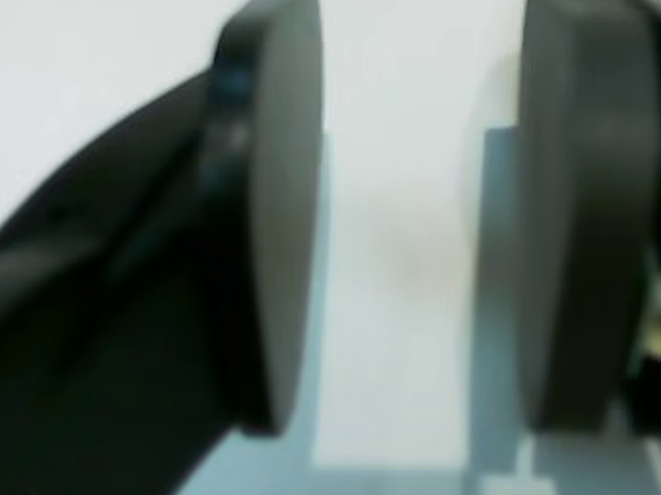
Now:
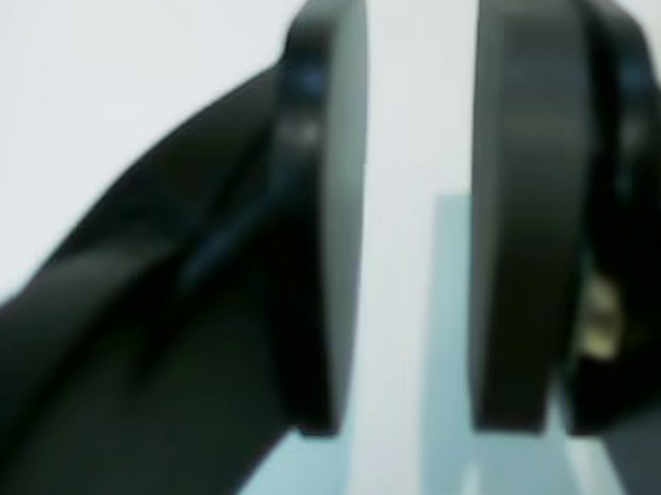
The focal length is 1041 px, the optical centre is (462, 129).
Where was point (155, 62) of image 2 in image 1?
out of view
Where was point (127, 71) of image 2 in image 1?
out of view
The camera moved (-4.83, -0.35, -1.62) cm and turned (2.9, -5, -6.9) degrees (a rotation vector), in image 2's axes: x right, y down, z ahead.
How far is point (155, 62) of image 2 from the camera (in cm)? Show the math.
In image 1: out of view, so can't triangulate
Estimated depth: about 19.8 cm
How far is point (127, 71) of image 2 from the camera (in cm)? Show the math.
In image 1: out of view, so can't triangulate
Estimated depth: about 19.9 cm
